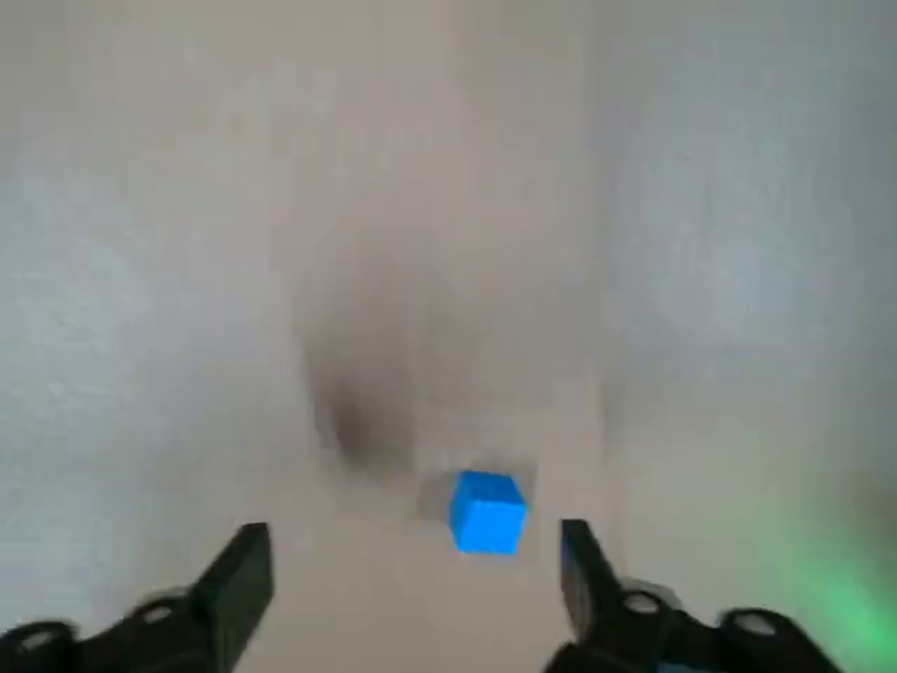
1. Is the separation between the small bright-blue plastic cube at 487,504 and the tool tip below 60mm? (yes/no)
yes
